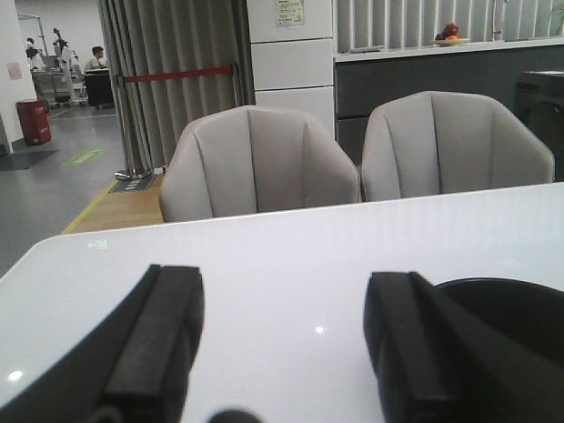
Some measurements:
Query: How far is pixel column 302, row 181 from me, looking through this camera?
A. 115.1cm
B. 66.2cm
Result: A
Query: If you measured straight from pixel column 302, row 181 to pixel column 66, row 290 with a ruler, what would you get?
A. 64.0cm
B. 131.6cm
C. 31.1cm
D. 15.1cm
Result: A
Query: nearer the camera? pixel column 366, row 351 or pixel column 365, row 146
A. pixel column 365, row 146
B. pixel column 366, row 351
Result: B
Query: Pixel column 366, row 351 is how far from pixel column 514, row 206?
A. 229.7cm
B. 109.5cm
C. 52.2cm
Result: C
Query: So how far away from us is pixel column 514, row 206 in this picture?
A. 199.8cm
B. 129.9cm
C. 307.3cm
D. 84.5cm
Result: D
Query: What depth would a depth sensor at the camera report for pixel column 185, row 341?
A. 9.9cm
B. 6.0cm
Result: A
